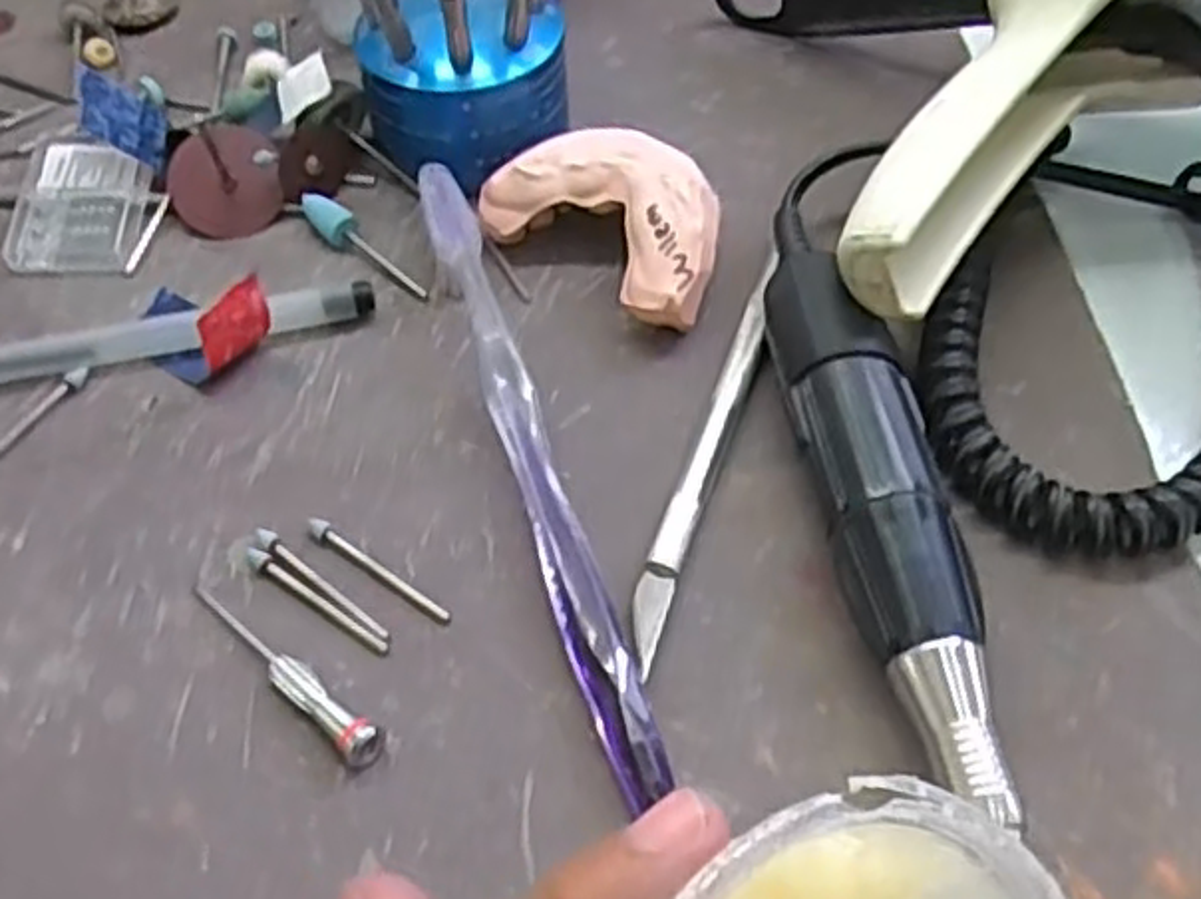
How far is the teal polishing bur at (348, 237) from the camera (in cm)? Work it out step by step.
Edges: (312, 193), (419, 299)
Actual size parallel to the image plane ≈ 4.1 cm
Size in the image = sqrt((419 - 312)^2 + (299 - 193)^2) = 151 px
Focal length ≈ 1190 px
Distance = focal length * actual size / size in the image = 1190 * 4.1 / 151 = 32.3 cm
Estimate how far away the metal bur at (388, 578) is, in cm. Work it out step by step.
Edges: (307, 521), (451, 617)
Actual size parallel to the image plane ≈ 3.9 cm
Size in the image = sqrt((451 - 307)^2 + (617 - 521)^2) = 173 px
Distance = focal length * actual size / size in the image = 1190 * 3.9 / 173 = 26.8 cm
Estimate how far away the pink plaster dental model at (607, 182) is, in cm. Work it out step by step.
Edges: (487, 177), (704, 296)
Actual size parallel to the image plane ≈ 6.6 cm
Size in the image = sqrt((704 - 487)^2 + (296 - 177)^2) = 247 px
Distance = focal length * actual size / size in the image = 1190 * 6.6 / 247 = 31.8 cm
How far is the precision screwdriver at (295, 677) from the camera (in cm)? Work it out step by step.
Edges: (198, 584), (375, 760)
Actual size parallel to the image plane ≈ 5.2 cm
Size in the image = sqrt((375 - 198)^2 + (760 - 584)^2) = 250 px
Distance = focal length * actual size / size in the image = 1190 * 5.2 / 250 = 24.8 cm
